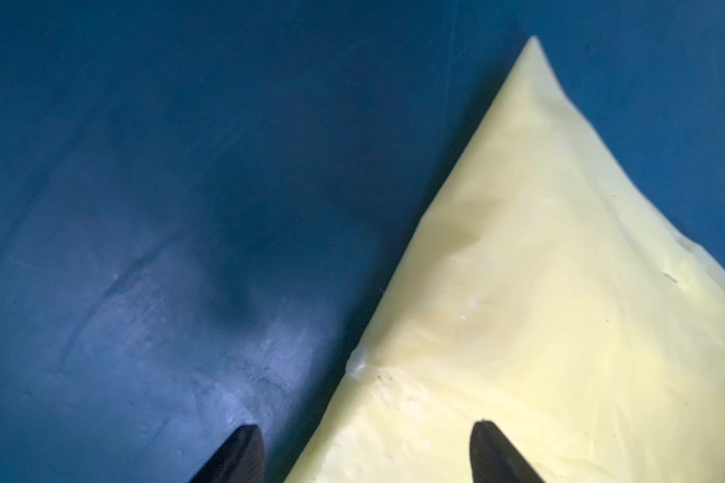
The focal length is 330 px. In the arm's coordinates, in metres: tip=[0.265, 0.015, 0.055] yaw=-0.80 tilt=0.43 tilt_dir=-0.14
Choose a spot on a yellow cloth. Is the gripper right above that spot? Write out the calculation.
Yellow cloth: at (559, 321)
Going straight down, the gripper lands at: (335, 338)
Error right in the image ≈ 0.105 m
Error up in the image ≈ -0.006 m, ignoring height (the point only appears above the landing spot because of the viewpoint)
Image right, in the arm's axes = (cos(yaw), sin(yaw)) = (cos(-0.80), sin(-0.80)) = (0.697, -0.717)
Image up, in the arm's axes = (-sin(yaw), cos(yaw)) = (0.717, 0.697)
Move = error right × image right + error up × image up = 0.105 × (0.697, -0.717) + (-0.006) × (0.717, 0.697) = (0.069, -0.079) m
Goal = tip + move = (0.265, 0.015) + (0.069, -0.079) = (0.334, -0.064) m
Distance to move = √(0.069² + (-0.079)²) = 0.105 m
Lined up (within 0.02 m)? 0.105 ≥ 0.02, so no
